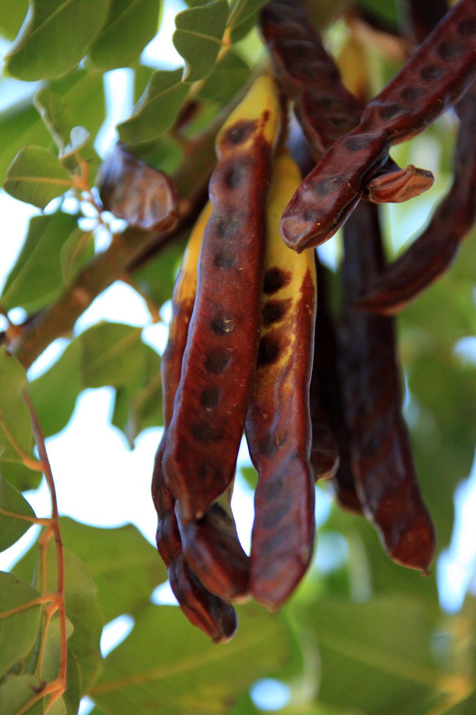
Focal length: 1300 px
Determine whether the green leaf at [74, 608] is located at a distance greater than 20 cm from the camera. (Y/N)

Y

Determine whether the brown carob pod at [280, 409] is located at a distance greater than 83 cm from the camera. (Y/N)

N

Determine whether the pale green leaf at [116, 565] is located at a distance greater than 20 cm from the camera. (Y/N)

Y

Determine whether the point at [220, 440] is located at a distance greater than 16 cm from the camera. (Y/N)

Y

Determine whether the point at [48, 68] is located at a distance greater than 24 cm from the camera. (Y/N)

Y

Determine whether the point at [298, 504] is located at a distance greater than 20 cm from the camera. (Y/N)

Y

